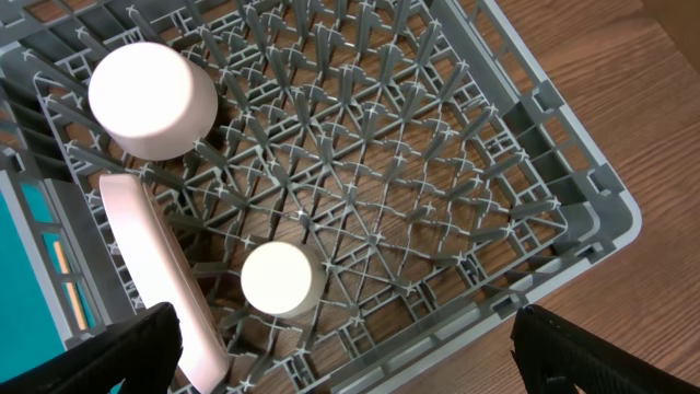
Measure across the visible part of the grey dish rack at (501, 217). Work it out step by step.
True span: about 55.4 cm
Edge pixels: (47, 196), (630, 196)
Span in pixels = 630 - 47 = 583 px
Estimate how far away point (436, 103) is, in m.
0.422
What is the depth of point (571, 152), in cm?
36.0
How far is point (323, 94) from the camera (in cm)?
41.0
